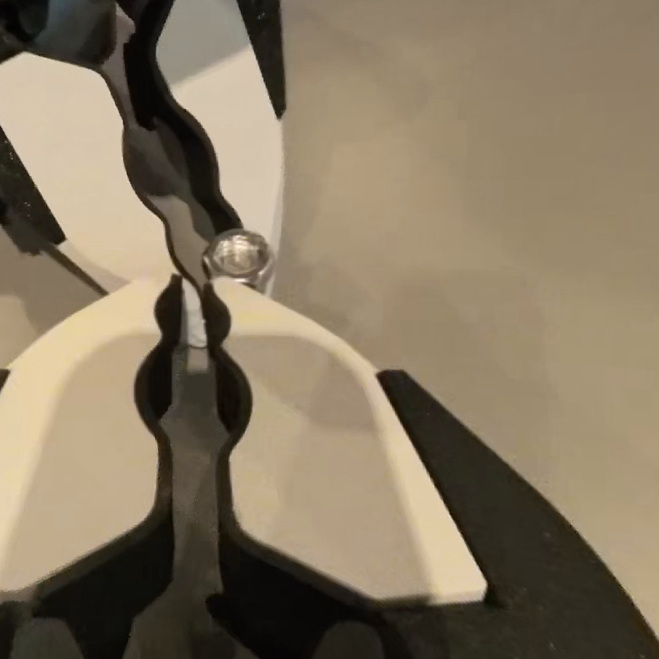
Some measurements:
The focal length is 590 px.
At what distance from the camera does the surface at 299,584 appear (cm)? Approximately 6.7 centimeters.
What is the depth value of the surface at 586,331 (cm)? Approximately 21.4 centimeters.
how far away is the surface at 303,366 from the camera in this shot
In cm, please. Approximately 9.7 centimeters.
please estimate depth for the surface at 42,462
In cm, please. Approximately 7.1 centimeters.
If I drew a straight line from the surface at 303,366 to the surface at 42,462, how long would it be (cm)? Approximately 4.3 centimeters.
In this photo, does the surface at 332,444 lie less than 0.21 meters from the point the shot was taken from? Yes.
